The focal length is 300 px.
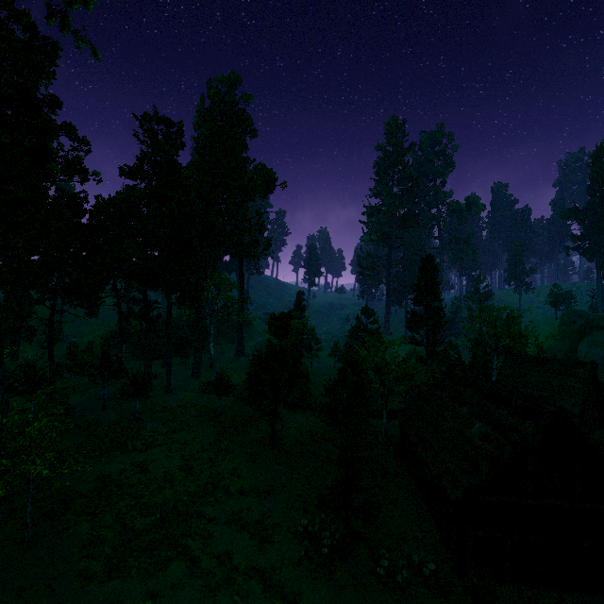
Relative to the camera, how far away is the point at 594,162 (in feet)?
252

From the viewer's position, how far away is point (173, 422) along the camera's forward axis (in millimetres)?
29953

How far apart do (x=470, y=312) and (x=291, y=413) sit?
93.9 ft

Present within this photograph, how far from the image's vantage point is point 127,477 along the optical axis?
19422 mm

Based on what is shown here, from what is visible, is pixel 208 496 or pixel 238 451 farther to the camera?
pixel 238 451

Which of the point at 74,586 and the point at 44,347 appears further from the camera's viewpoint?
the point at 44,347

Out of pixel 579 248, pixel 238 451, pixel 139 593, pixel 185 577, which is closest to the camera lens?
pixel 139 593

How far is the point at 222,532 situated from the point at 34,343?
60.3 meters

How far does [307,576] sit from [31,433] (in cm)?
1441

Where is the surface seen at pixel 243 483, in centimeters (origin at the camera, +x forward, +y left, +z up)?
(2058, 395, -1238)

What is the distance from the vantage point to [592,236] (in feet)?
253

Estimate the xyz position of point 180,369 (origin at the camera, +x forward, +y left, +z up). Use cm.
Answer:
(5050, 2028, -1128)

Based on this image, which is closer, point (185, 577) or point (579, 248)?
point (185, 577)

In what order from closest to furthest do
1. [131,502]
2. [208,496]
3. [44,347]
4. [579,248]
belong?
1. [131,502]
2. [208,496]
3. [44,347]
4. [579,248]

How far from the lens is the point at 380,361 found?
2766 centimetres

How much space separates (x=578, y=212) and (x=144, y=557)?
10439cm

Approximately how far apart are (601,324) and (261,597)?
74657 millimetres

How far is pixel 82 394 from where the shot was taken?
37906mm

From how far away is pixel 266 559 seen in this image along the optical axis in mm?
14680

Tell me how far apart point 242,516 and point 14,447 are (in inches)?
470

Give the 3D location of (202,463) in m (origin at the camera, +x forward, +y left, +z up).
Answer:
(21.69, 7.15, -11.62)

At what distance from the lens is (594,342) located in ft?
182

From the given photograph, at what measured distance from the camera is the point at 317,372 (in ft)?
185
